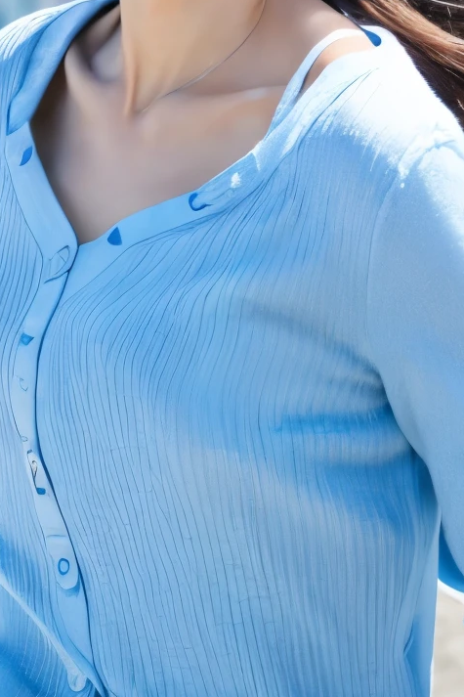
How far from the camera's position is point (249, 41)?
4.68 feet

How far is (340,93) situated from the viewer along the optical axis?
122 centimetres

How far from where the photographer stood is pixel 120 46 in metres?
1.57

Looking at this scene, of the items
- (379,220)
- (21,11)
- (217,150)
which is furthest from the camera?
(21,11)

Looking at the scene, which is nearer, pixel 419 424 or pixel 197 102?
pixel 419 424

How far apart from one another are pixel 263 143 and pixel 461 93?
284 mm

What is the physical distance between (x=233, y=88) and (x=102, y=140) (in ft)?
0.47

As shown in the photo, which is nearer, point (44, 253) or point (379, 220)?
point (379, 220)

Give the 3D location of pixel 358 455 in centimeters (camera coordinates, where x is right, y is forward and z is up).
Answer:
(9, 124, -8)

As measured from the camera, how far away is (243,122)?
1355 mm

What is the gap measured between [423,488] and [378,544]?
57mm

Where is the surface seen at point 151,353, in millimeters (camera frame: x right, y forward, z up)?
(-60, 1255, -4)

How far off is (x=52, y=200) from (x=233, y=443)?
31 centimetres

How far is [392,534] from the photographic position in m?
1.26

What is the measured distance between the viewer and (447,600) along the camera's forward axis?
14.3ft

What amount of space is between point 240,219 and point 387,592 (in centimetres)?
30

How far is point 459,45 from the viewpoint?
147 cm

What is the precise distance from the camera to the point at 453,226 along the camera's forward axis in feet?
3.75

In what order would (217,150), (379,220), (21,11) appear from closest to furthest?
(379,220) < (217,150) < (21,11)

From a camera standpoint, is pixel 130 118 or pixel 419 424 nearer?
pixel 419 424

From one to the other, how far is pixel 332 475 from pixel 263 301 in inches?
5.4

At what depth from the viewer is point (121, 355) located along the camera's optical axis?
1.27 meters

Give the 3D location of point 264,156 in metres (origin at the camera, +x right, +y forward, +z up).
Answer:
(0.02, 1.24, 0.14)
